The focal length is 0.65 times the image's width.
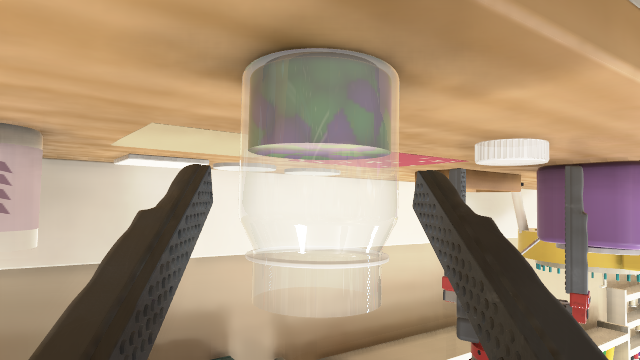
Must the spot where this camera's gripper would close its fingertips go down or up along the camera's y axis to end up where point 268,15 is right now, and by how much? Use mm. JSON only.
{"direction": "up", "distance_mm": 50}

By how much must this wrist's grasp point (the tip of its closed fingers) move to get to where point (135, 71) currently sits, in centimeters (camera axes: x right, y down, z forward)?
(-7.6, -4.9, 0.9)

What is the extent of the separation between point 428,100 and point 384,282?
2.732 ft

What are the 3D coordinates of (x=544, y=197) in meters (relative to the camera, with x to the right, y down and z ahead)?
(0.289, 0.023, 0.538)

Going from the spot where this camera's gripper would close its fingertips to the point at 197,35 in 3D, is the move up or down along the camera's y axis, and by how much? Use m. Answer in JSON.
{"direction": "up", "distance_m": 0.050}

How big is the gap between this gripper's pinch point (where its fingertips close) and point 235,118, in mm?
127

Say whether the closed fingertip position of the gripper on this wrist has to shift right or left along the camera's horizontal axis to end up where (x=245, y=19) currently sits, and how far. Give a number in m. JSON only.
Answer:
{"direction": "left", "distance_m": 0.020}

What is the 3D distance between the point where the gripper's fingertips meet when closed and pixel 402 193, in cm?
83.7

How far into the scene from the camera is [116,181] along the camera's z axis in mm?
627

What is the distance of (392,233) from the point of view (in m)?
0.958

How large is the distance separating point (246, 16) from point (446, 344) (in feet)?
3.327

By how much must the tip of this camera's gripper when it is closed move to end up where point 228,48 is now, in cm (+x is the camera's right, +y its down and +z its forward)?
(-3.0, -4.9, -2.0)

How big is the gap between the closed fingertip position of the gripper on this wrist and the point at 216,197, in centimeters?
57.7

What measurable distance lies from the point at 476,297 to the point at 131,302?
83 millimetres

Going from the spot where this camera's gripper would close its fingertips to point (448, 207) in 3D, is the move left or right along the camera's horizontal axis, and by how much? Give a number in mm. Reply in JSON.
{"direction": "right", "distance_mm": 45}

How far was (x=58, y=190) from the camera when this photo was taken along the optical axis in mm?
584

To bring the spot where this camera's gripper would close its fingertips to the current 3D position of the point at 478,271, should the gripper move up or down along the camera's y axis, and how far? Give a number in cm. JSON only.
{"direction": "down", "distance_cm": 2.1}

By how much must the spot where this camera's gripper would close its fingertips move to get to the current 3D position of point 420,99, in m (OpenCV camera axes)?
(0.054, -0.044, 0.047)

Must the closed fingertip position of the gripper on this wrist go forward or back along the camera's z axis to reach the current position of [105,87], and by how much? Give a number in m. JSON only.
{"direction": "forward", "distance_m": 0.036}

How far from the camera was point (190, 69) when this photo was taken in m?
0.173
